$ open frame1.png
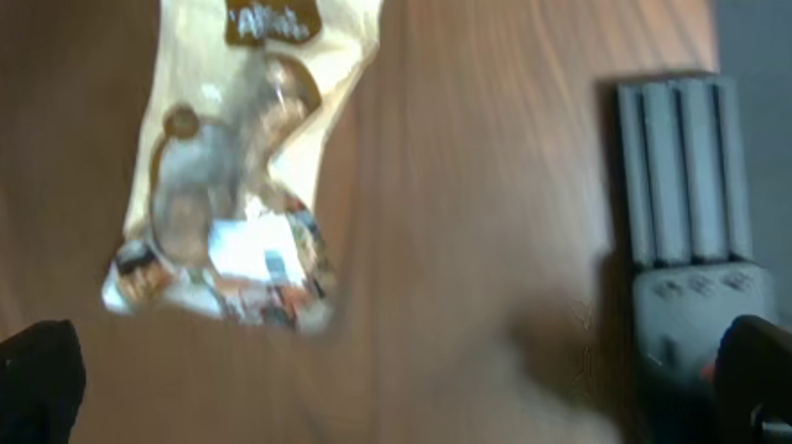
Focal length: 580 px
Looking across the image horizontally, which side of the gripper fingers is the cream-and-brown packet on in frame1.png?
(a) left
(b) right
(a) left
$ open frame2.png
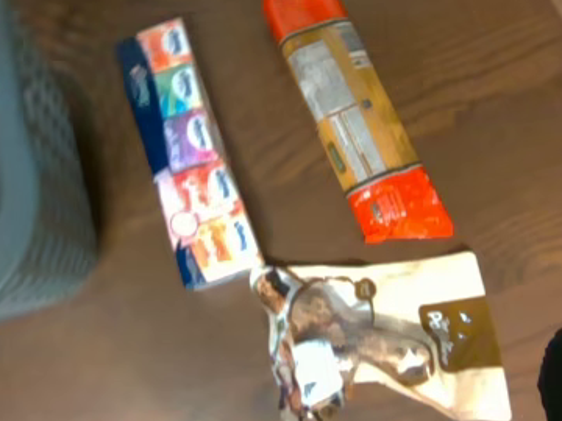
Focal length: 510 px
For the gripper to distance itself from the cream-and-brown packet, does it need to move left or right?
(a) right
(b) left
(b) left
